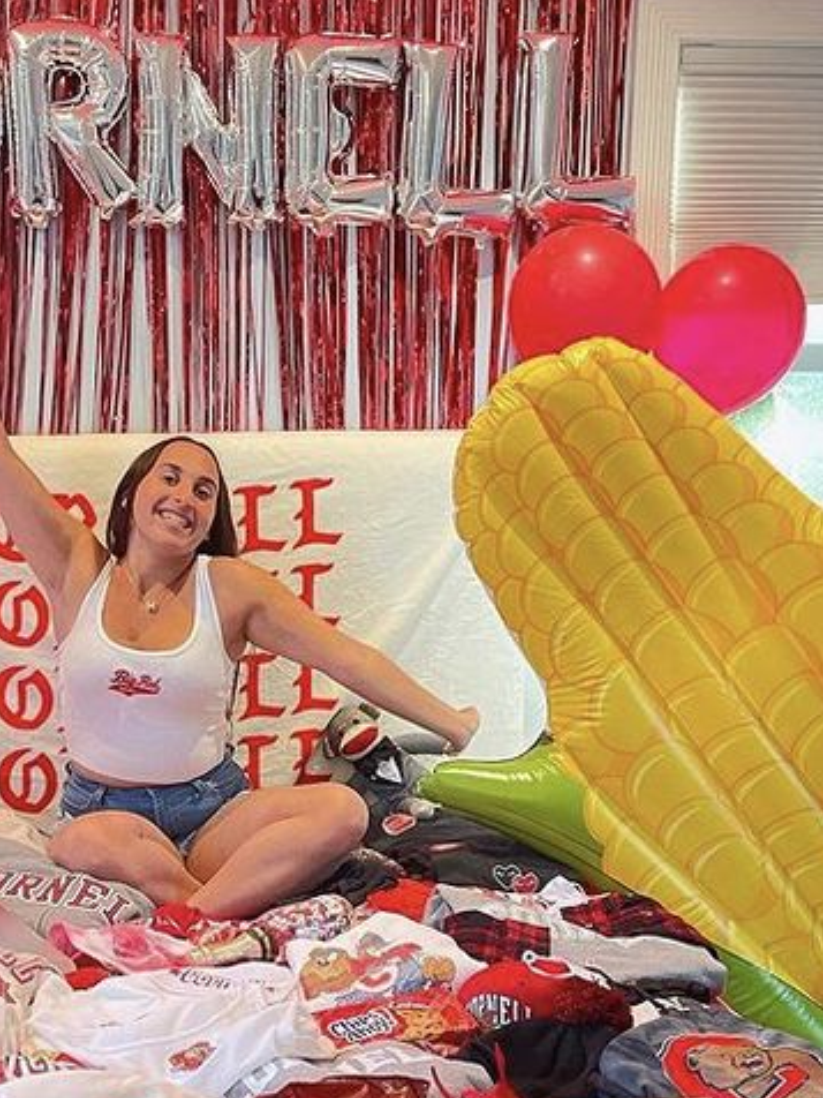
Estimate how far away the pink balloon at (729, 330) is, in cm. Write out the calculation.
Edges: (730, 244), (729, 414)
Actual size ≈ 32.3 cm
Size in the image = √((730 − 729)² + (414 − 244)²) = 170 px
Focal length ≈ 1680 px
Depth = focal length × actual size ÷ size in the image = 1680 × 32.3 ÷ 170 = 319.2 cm
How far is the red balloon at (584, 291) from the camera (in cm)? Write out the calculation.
Edges: (509, 294), (661, 293)
Actual size ≈ 28.4 cm
Size in the image = √((661 − 509)² + (294 − 293)²) = 152 px
Depth = focal length × actual size ÷ size in the image = 1680 × 28.4 ÷ 152 = 313.9 cm
